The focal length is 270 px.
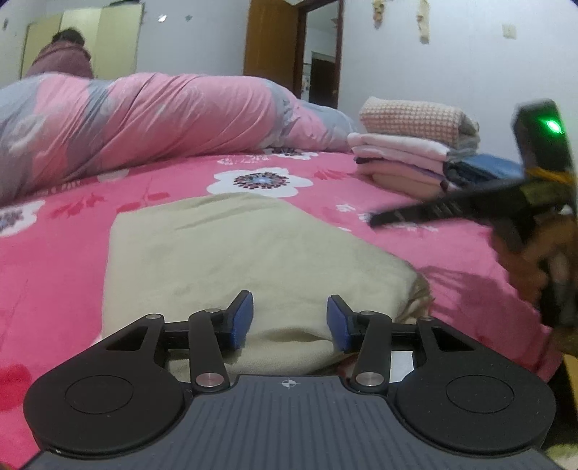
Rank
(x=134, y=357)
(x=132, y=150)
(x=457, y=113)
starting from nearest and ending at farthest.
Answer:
1. (x=134, y=357)
2. (x=457, y=113)
3. (x=132, y=150)

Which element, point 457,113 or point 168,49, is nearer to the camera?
point 457,113

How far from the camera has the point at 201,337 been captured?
0.266ft

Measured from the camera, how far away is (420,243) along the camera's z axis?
326 millimetres

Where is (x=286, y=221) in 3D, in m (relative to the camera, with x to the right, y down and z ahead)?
(-0.004, -0.018, 0.270)

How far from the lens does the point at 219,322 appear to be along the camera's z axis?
0.328 ft

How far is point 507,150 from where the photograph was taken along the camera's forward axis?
39.96 inches

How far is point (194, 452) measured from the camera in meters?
0.038

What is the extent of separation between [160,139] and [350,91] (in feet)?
5.690

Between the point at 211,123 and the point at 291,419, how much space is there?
2.538 feet

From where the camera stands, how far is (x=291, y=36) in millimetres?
2206

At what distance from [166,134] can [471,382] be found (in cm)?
75.1

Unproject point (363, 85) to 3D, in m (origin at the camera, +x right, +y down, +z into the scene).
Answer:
(0.545, -1.141, 1.745)

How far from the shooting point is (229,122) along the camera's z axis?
0.729 metres

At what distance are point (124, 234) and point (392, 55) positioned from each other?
1954 millimetres

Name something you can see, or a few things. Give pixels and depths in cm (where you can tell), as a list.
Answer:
- person (65, 54)
- pink flowered bedsheet (54, 275)
- folded beige garment (231, 253): 20.0 cm

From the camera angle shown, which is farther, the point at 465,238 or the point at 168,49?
the point at 168,49

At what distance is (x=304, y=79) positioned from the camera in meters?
2.658
